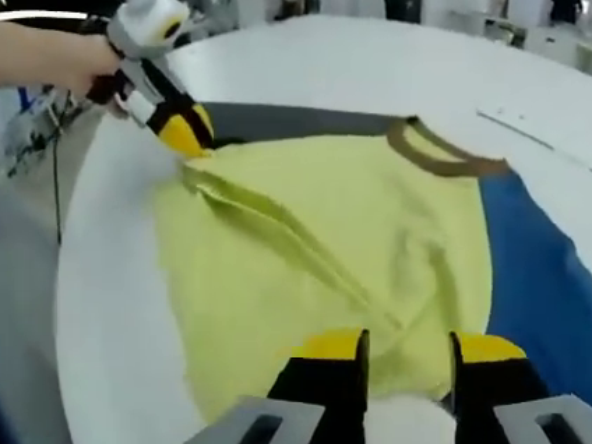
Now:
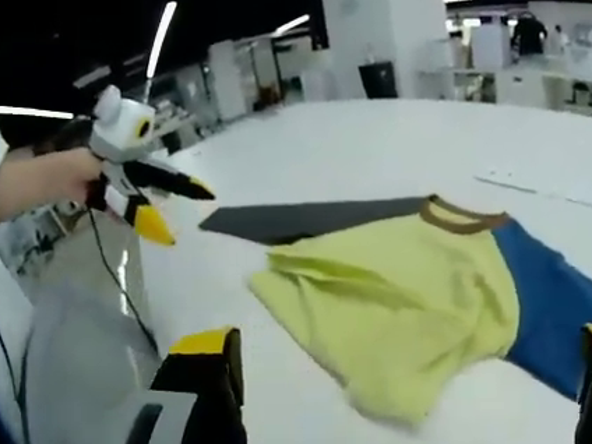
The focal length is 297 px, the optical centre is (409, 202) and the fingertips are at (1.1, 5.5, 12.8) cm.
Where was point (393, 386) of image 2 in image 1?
[235, 379]
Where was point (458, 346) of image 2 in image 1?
[381, 360]
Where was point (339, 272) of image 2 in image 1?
[236, 196]
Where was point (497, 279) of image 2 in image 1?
[467, 257]
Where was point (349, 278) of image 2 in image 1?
[245, 206]
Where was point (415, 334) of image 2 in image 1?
[305, 311]
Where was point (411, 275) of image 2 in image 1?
[336, 220]
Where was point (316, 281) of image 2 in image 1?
[211, 200]
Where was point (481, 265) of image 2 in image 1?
[446, 228]
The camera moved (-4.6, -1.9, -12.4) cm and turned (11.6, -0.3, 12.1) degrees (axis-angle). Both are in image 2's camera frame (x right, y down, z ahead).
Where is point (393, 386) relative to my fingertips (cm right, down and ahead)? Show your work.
In image 1: (235, 379)
Lens distortion: too large to triangulate
Estimated depth ≈ 21.3 cm
Right of the camera ≈ -1.4 cm
Down from the camera ≈ 15.3 cm
From the fingertips = (right, down, depth) − fingertips = (-1.4, 15.3, 21.3) − (1.1, 5.5, 12.8) = (-2.5, 9.8, 8.5) cm
Between the fingers? no
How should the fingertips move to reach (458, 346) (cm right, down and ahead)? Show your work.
In image 1: (381, 360)
Lens distortion: significant, but it mostly cancels in the depth
Without the rotation = (381, 360) rotated by (-11.6, 0.3, -12.1) degrees = (424, 450)
Shift in y = 450 − 346 = 104 px
Pixels from centre = 450 − 202 = 248 px
Depth = (focal length × move down − pixels from centre × move ahead) ÷ shift = (297 × (-1.9) − 248 × (-12.4)) ÷ 104 = (-564.3 − (-3075.2)) ÷ 104 = 2510.9 ÷ 104 = 24.1 cm
Right of the camera ≈ 4.4 cm
Down from the camera ≈ 12.9 cm
From the fingertips = (right, down, depth) − fingertips = (4.4, 12.9, 24.1) − (1.1, 5.5, 12.8) = (3.3, 7.4, 11.3) cm
Between the fingers? no
